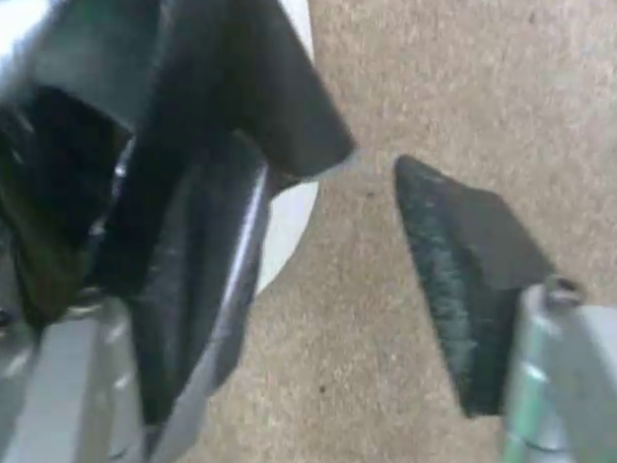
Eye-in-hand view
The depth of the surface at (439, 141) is 36.1 cm.
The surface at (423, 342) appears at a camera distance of 32.2 cm.
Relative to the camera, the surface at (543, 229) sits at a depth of 33.8 cm.
